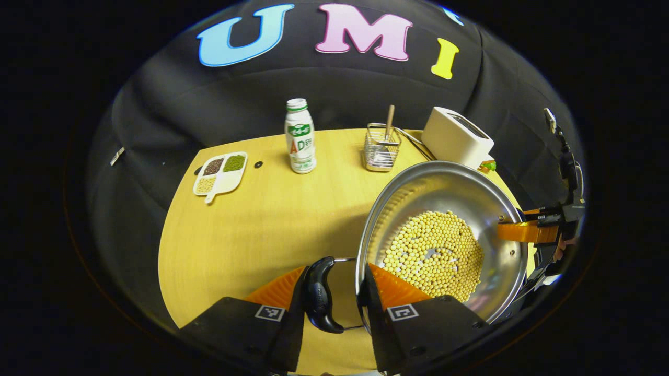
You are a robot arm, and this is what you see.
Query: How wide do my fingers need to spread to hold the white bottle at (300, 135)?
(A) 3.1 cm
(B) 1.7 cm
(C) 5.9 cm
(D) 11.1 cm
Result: C
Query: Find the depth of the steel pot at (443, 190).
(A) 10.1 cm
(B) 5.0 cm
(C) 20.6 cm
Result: C
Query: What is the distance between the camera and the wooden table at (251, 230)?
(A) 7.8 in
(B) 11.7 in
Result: B
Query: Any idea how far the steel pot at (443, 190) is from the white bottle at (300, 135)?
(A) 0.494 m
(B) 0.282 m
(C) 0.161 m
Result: B
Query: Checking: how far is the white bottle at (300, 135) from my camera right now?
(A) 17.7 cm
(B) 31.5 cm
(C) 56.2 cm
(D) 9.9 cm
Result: B
